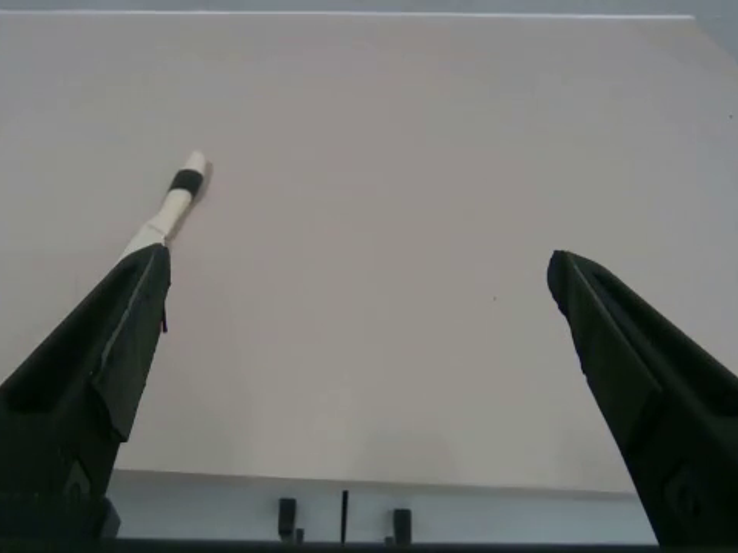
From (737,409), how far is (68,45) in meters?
0.715

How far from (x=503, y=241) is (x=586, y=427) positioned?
0.150 metres

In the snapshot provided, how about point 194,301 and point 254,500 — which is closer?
point 254,500

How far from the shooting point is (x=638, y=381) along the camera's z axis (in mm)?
92

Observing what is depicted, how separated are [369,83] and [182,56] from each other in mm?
224

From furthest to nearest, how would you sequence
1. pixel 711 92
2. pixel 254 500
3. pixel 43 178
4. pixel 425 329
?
pixel 711 92 > pixel 43 178 > pixel 425 329 > pixel 254 500

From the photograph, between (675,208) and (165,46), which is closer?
(675,208)

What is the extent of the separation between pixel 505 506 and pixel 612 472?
65 millimetres

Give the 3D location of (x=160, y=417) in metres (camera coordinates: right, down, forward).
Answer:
(-0.127, 0.085, 0.297)

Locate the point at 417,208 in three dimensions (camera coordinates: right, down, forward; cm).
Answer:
(3.8, -5.7, 42.4)

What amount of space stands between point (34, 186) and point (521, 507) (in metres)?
0.447

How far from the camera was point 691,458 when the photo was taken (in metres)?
0.081

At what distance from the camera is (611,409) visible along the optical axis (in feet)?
0.334

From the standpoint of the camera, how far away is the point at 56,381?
79 mm

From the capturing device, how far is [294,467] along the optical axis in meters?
0.285

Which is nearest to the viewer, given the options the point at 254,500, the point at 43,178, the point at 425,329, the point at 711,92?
the point at 254,500

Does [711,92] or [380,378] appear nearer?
[380,378]

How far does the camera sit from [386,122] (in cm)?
50.0

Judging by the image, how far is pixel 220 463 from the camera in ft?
0.930

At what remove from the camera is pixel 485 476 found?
0.291m

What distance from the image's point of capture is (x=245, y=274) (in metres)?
0.369

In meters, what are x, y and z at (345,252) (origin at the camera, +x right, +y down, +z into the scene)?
(-0.020, -0.018, 0.388)

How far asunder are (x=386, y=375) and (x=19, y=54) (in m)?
0.585
